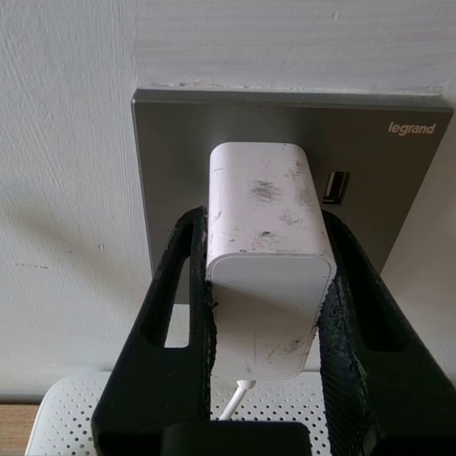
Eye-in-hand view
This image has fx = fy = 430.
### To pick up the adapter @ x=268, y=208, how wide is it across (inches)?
1.1 inches.

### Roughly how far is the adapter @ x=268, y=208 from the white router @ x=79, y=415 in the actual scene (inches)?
6.2 inches.

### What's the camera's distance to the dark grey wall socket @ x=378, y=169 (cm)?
12.7 centimetres.

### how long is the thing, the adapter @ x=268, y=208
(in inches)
2.8 inches.

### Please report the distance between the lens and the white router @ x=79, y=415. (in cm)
20.3 centimetres.

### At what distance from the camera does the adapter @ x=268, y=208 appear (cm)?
10.3 centimetres.

